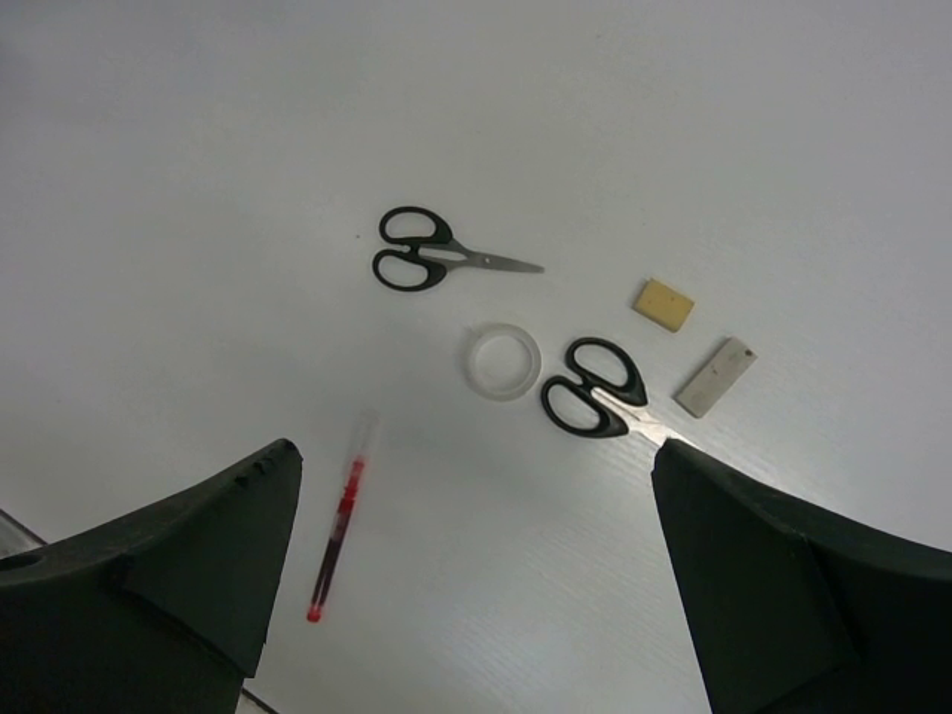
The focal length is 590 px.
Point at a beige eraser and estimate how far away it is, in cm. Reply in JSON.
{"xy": [662, 304], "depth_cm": 37.2}
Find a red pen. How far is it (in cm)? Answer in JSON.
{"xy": [338, 536], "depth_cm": 38.9}
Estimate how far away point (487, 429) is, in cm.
38.9
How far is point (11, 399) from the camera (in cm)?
42.6
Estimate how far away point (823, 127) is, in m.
0.380
